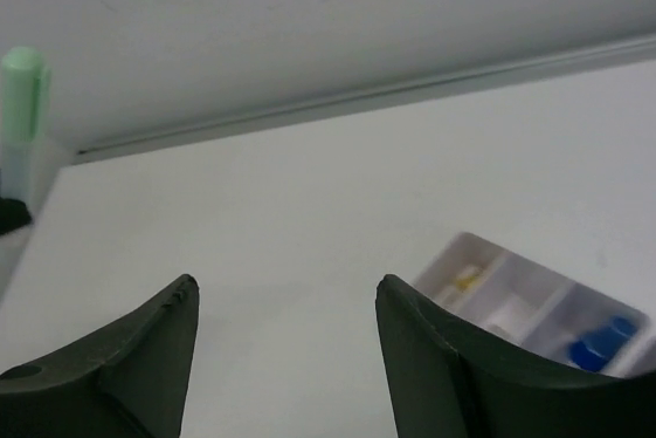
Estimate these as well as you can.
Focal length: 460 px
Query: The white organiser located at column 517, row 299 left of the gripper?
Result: no
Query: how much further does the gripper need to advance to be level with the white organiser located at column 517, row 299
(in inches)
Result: 3 inches
